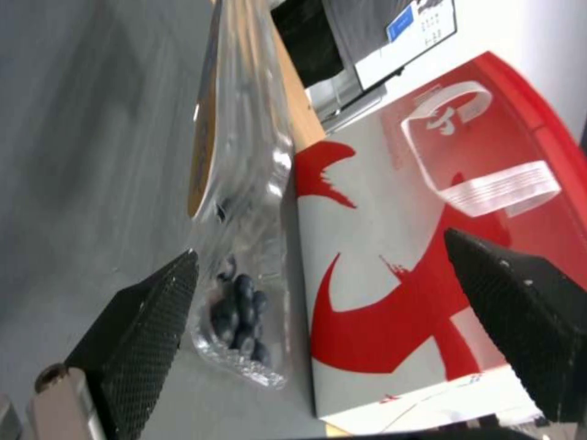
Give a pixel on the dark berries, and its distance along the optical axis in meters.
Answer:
(242, 317), 0.206 meters

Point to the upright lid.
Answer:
(238, 122)

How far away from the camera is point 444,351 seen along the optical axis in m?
0.255

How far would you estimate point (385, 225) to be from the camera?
0.310 metres

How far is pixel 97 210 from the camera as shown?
0.444ft

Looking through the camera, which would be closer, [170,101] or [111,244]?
[111,244]

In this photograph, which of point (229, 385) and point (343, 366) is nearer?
point (229, 385)

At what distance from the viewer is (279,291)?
0.276 m

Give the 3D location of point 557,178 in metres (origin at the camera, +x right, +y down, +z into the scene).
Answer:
(0.222, -0.026, 0.250)

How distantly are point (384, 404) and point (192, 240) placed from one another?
0.678 feet

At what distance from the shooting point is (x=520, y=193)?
0.842ft

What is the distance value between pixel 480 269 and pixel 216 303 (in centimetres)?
14.7

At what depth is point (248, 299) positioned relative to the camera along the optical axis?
211mm

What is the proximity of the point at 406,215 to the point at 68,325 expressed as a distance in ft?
0.911

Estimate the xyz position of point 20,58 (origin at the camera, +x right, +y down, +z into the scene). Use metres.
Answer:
(-0.112, -0.050, 0.122)

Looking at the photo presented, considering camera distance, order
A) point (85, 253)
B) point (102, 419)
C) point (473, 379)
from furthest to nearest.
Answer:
point (473, 379) → point (85, 253) → point (102, 419)

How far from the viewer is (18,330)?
0.099 m

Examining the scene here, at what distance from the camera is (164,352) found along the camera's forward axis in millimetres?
90

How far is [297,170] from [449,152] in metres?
0.184
